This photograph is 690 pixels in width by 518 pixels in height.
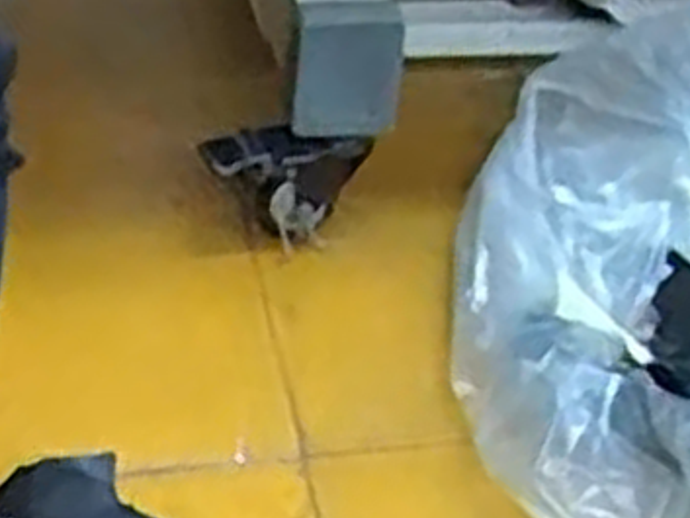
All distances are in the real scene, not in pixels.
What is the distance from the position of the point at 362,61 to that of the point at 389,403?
169 millimetres

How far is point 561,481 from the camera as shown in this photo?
641mm

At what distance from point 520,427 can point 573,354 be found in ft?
0.138

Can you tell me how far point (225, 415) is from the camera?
727 millimetres

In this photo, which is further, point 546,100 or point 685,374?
point 546,100

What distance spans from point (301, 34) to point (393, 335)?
0.504ft

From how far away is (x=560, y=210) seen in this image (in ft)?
2.434

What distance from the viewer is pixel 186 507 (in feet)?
2.169

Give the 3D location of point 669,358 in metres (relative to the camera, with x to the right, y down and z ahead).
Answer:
(0.139, 0.043, 0.654)

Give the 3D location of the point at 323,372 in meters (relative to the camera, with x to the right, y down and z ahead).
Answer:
(-0.011, 0.055, 0.741)

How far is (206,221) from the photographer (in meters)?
0.823

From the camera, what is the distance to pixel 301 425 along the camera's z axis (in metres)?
0.718

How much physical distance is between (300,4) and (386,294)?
0.488 ft

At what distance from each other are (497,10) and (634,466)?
0.309 meters

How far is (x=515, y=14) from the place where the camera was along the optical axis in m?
0.875

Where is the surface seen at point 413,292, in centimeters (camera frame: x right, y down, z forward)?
(3.5, 1.7, 78.0)

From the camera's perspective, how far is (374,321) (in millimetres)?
759

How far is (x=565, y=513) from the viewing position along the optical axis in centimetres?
64.1

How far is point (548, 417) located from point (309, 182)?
7.89 inches
